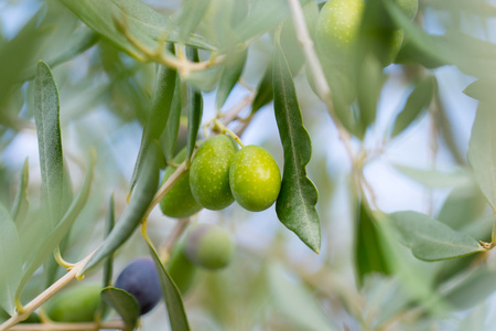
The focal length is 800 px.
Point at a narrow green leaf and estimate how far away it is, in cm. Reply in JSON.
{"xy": [294, 160], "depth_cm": 20.5}
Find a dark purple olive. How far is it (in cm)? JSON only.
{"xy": [141, 283], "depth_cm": 26.4}
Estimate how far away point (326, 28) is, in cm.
20.5
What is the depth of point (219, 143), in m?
0.216
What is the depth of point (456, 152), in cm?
38.1
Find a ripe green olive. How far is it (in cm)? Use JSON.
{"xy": [213, 172], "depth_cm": 21.1}
